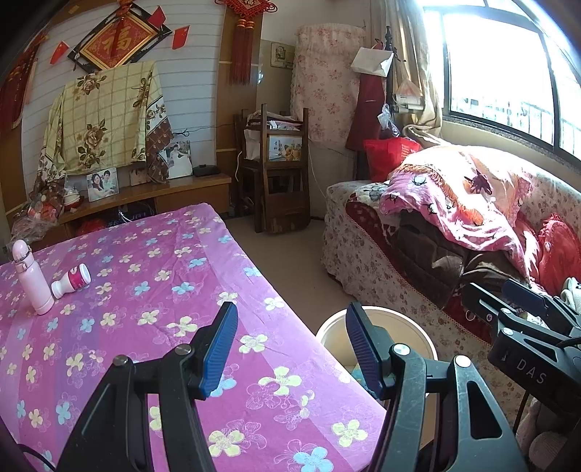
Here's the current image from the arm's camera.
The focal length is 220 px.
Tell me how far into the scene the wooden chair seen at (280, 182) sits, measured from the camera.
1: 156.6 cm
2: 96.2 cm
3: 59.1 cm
1
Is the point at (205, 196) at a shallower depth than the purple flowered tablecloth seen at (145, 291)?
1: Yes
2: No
2
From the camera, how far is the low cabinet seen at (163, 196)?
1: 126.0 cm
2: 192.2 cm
1
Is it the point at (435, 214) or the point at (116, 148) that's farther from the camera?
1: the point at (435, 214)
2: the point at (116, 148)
2
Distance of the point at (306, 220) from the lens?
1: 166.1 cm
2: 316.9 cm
1
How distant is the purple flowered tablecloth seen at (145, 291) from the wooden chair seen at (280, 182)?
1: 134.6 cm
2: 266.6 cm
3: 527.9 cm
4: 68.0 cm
1
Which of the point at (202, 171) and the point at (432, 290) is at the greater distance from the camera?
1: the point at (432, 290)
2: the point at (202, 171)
2
